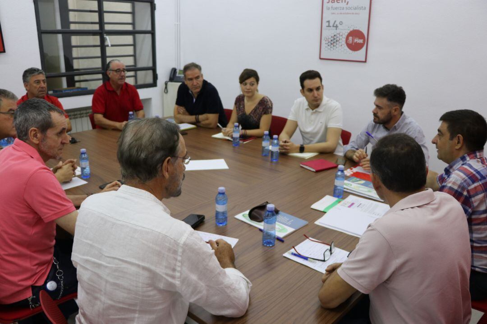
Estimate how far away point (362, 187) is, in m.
2.467
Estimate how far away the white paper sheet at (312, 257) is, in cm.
169.5
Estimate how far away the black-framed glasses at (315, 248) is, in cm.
169.5
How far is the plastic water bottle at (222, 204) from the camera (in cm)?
197.2
